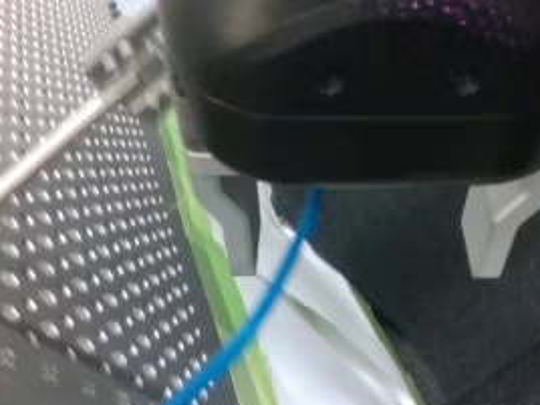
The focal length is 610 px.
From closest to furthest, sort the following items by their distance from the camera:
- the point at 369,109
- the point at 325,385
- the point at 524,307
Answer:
the point at 369,109
the point at 325,385
the point at 524,307

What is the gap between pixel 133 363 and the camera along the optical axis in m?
0.306

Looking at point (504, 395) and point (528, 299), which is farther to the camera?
point (528, 299)

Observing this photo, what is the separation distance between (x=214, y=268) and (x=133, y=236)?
0.300ft

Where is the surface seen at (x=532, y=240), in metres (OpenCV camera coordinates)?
(0.360, 0.052, 0.814)

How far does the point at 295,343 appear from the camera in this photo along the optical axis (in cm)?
51.8

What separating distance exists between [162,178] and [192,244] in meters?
0.079

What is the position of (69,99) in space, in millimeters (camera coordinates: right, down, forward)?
(-150, -77, 478)

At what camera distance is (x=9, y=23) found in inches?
19.23

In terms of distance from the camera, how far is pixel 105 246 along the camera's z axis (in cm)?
36.6

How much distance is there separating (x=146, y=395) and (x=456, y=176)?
0.242 meters

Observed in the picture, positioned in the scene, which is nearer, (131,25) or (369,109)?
(369,109)

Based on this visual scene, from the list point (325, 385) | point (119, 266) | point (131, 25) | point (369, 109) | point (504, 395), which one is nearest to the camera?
point (369, 109)

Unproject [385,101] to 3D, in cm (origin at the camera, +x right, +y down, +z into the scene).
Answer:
(1.6, -1.4, 8.3)

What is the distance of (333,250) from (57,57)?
511 mm

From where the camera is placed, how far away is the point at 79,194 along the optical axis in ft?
1.266

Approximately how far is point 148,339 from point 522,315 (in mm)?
592

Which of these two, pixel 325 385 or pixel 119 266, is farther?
pixel 325 385

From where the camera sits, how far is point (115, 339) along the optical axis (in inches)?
12.14

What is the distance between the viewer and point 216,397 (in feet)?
1.137

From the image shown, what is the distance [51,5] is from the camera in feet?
1.999

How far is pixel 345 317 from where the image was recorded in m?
0.753

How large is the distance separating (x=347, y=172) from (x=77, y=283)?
25.2 cm
